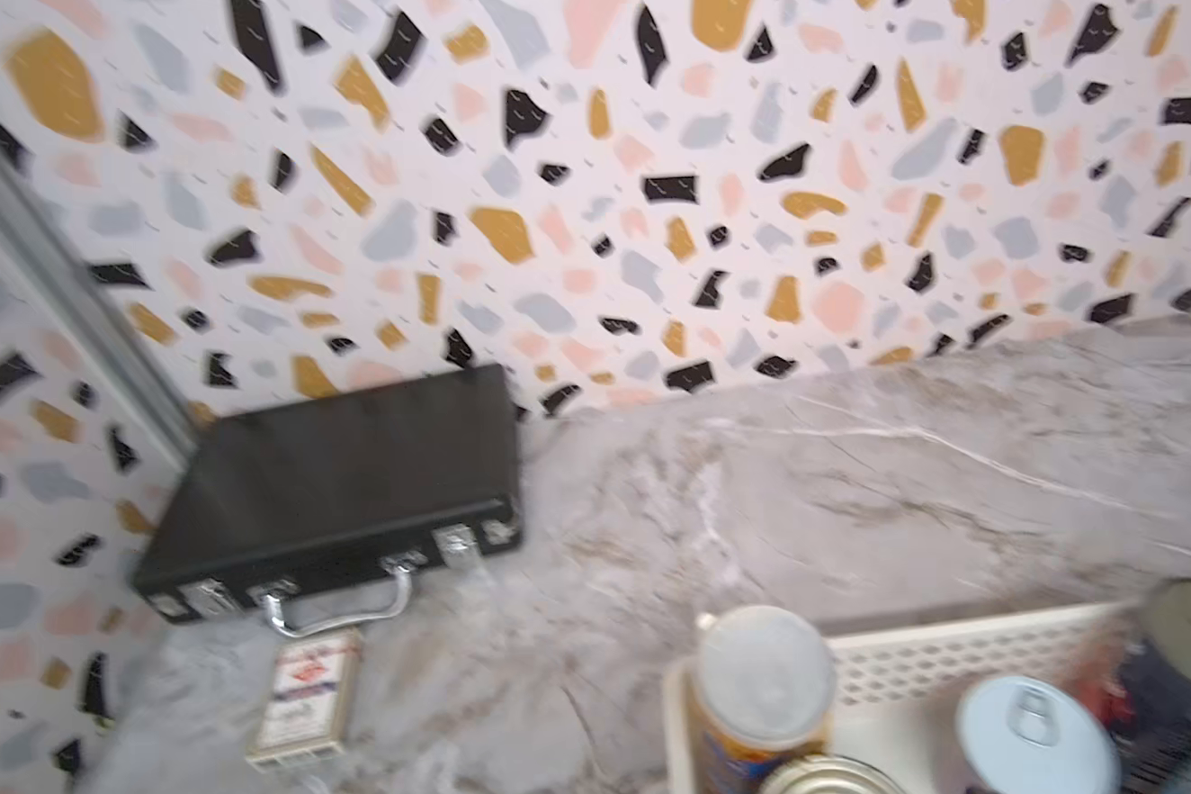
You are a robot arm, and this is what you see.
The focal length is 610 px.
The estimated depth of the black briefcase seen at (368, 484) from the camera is 20.0 inches.
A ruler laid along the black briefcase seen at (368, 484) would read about 11.6 inches.
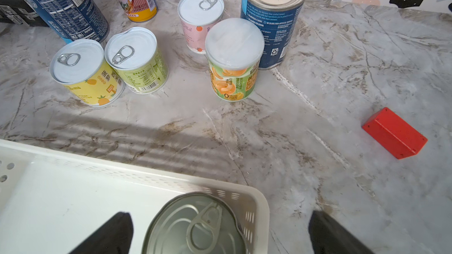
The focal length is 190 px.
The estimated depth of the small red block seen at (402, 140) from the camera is 9.4 inches.
